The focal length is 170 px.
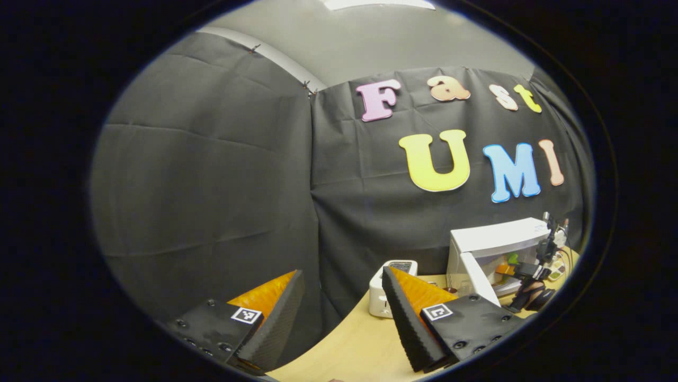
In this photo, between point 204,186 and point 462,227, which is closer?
point 204,186

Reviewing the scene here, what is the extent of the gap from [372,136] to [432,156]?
0.347m

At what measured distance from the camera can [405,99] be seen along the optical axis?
0.818 m

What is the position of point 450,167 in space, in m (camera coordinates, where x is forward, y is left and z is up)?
(0.672, -0.530, 0.141)

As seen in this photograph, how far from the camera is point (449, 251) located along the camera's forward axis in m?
0.608

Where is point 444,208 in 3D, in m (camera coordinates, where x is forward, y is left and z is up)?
(0.664, -0.479, -0.076)

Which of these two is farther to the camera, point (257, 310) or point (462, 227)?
point (462, 227)

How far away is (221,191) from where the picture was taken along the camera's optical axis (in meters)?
0.501

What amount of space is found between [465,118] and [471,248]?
76.5 cm

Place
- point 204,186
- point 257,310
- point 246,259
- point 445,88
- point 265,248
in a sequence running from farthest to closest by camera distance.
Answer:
point 445,88
point 265,248
point 246,259
point 204,186
point 257,310

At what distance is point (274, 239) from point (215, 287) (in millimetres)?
350

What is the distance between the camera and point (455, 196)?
0.646 meters

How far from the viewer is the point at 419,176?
2.390 ft

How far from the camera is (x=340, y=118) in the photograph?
978 mm

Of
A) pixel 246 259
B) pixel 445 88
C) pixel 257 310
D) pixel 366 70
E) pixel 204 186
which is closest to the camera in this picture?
pixel 257 310

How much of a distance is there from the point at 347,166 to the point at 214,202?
66.6 cm

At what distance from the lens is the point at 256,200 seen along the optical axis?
62.6 centimetres

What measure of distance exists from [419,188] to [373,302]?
57.6cm

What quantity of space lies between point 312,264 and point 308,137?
32.77 inches

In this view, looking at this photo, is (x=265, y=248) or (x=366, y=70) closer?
(x=265, y=248)

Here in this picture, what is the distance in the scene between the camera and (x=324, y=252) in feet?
2.983

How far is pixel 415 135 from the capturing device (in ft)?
2.502

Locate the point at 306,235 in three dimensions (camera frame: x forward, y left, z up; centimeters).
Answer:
(81.9, 16.4, -24.2)
